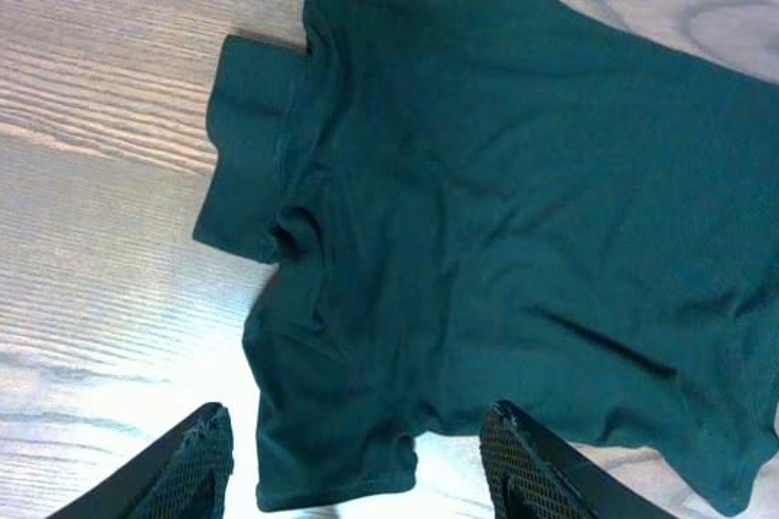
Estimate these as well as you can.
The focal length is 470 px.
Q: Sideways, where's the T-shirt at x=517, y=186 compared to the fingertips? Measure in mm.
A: Right 152 millimeters
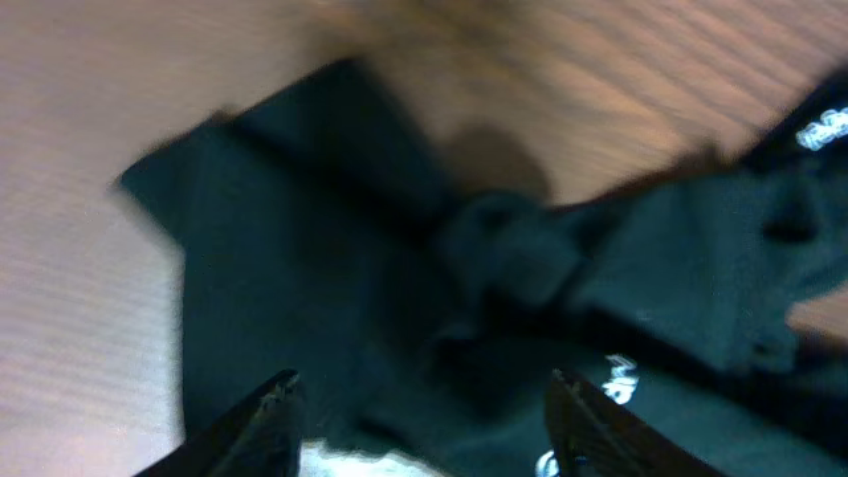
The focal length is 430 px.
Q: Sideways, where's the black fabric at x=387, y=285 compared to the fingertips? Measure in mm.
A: Left 14 millimeters
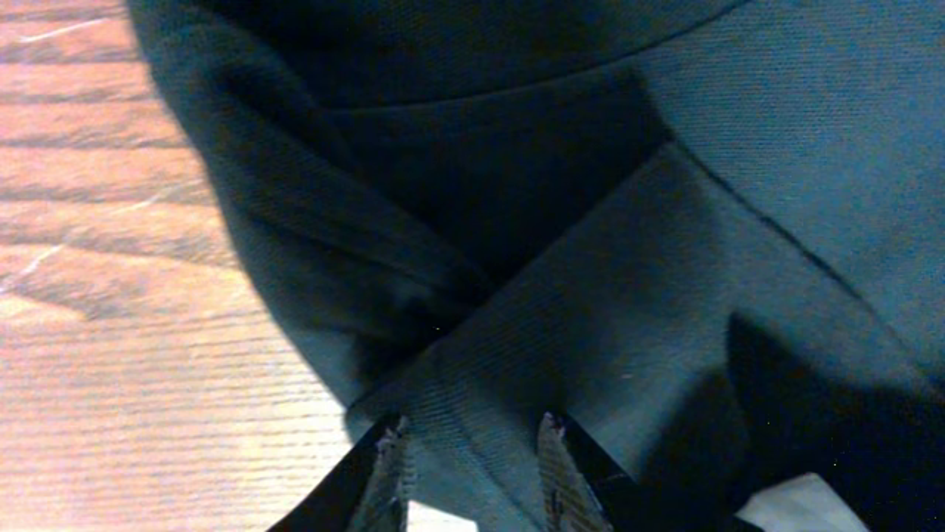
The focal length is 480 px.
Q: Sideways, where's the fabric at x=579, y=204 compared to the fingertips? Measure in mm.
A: Right 25 millimeters
